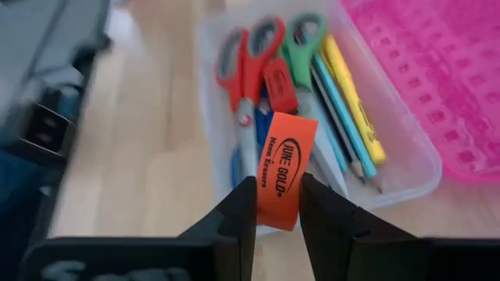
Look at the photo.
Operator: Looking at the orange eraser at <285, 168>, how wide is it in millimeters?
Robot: 17 millimeters
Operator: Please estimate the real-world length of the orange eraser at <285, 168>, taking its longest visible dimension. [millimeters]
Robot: Roughly 45 millimeters at its longest.
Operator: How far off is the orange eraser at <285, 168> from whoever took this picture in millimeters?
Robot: Maybe 99 millimeters.
